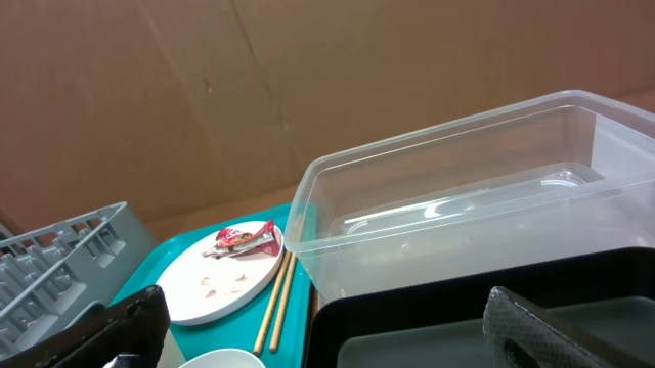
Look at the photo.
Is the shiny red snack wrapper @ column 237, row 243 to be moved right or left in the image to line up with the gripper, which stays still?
right
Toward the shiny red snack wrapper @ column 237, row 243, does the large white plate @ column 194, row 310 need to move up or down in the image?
up
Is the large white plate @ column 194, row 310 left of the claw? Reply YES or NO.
YES
